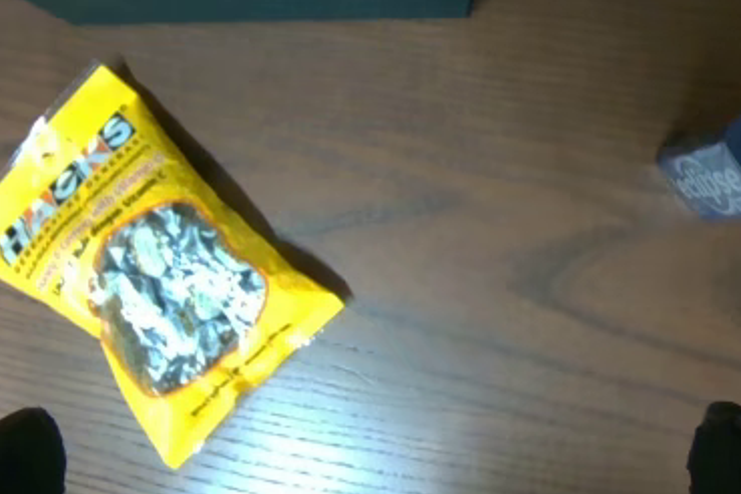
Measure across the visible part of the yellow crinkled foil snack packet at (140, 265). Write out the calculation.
Physical size ≈ 16.4 cm
Edge pixels: (25, 145), (256, 385)
Size in the image = √((256 - 25)² + (385 - 145)²) = 333 px
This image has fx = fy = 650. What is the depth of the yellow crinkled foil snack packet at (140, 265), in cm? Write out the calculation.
Depth = focal length × physical size / size in the image = 650 × 16.4 / 333 = 32.0 cm
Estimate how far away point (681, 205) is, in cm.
29.8
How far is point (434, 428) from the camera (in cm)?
31.1
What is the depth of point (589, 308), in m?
0.303
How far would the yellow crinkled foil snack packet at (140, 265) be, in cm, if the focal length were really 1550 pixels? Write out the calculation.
Depth = focal length × physical size / size in the image = 1550 × 16.4 / 333 = 76.3 cm
